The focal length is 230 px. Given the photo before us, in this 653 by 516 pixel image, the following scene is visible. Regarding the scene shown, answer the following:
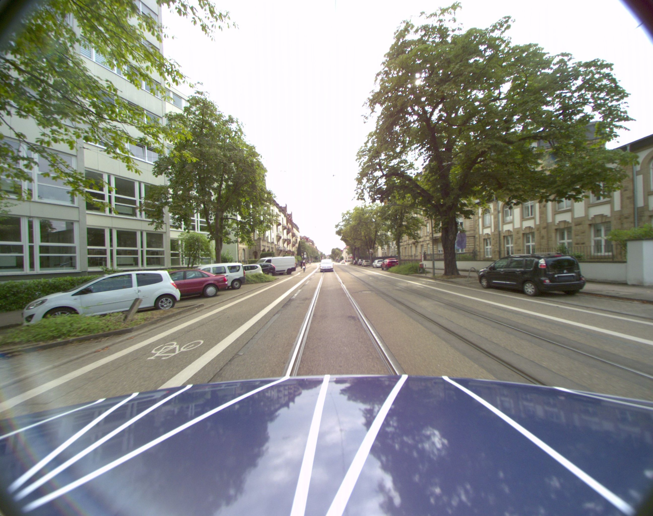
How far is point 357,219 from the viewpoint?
1736 inches

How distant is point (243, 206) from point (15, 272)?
12.1 metres

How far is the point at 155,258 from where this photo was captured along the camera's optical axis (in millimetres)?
18129

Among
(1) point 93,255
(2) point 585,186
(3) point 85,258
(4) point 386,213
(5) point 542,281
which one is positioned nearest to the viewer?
(5) point 542,281

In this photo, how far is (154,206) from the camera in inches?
486

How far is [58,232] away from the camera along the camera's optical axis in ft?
47.9

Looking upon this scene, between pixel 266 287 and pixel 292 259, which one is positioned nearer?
pixel 266 287

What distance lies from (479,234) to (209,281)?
3016 centimetres

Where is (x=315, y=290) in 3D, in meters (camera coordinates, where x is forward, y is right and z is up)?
(13.00, -0.71, -1.67)

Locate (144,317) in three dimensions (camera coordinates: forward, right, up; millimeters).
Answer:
(7165, -5739, -1785)

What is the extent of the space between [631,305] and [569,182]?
5293 millimetres

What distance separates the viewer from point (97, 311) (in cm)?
669

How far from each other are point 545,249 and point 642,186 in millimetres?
6939

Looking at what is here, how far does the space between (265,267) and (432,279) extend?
1620 cm

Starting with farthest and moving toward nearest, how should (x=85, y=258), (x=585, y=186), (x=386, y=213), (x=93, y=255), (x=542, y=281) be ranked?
(x=386, y=213), (x=93, y=255), (x=85, y=258), (x=585, y=186), (x=542, y=281)

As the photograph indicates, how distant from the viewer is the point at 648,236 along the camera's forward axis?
379 inches

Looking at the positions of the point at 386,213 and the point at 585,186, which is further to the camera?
the point at 386,213

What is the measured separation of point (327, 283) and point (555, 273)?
11078mm

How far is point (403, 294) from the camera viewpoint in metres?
10.3

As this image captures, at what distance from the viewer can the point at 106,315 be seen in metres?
6.94

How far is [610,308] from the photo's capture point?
7.08 m

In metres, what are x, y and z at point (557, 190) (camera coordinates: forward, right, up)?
(9.90, 9.93, 3.03)

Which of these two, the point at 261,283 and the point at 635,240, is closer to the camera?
the point at 635,240
